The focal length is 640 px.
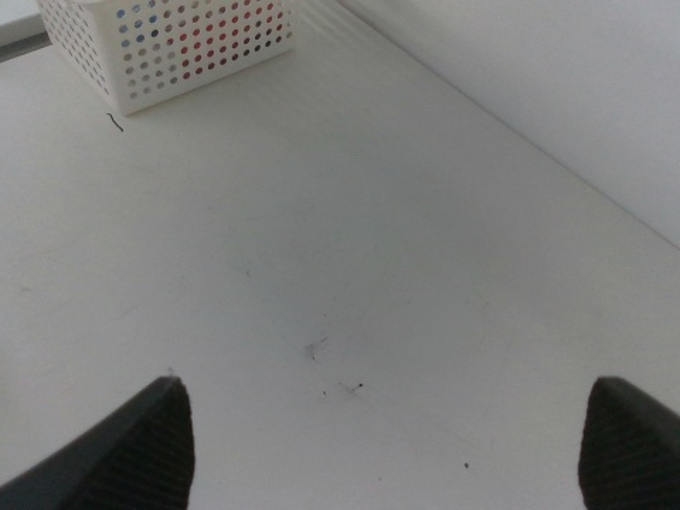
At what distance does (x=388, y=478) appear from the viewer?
479mm

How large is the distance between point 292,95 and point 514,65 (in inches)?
9.75

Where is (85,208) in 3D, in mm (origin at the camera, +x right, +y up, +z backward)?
(-235, 42, -595)

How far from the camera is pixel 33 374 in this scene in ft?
1.621

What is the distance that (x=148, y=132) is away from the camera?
0.666 meters

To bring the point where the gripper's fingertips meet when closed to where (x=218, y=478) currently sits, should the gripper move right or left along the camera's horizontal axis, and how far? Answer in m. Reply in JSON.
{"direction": "left", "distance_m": 0.096}

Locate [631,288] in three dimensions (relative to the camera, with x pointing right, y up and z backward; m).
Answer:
(0.281, -0.032, -0.618)

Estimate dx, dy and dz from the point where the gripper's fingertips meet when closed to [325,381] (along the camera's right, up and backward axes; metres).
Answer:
(-0.020, -0.070, -0.401)

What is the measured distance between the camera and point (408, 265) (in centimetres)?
60.2

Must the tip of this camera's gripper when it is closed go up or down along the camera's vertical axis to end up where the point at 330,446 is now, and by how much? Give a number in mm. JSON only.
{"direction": "down", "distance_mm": 113}

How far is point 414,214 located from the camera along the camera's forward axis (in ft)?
2.110

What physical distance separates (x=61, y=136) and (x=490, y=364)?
0.470m

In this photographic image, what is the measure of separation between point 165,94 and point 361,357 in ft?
1.179

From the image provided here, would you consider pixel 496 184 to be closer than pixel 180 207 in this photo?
No

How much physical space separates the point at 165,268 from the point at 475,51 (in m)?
0.425

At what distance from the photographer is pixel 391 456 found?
1.601 feet

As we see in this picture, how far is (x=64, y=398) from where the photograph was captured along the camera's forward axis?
0.486m

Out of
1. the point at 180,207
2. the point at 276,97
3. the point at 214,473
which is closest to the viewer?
the point at 214,473

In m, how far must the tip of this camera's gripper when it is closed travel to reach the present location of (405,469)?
0.390

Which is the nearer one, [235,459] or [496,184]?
[235,459]

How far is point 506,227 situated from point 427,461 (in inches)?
10.39

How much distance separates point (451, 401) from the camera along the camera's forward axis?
522 mm

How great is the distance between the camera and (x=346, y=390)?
20.34 inches

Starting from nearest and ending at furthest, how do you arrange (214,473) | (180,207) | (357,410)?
(214,473)
(357,410)
(180,207)

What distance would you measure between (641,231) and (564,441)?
0.267 metres

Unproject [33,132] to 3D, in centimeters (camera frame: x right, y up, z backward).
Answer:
(-30.6, 12.2, -64.6)

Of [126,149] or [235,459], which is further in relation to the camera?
[126,149]
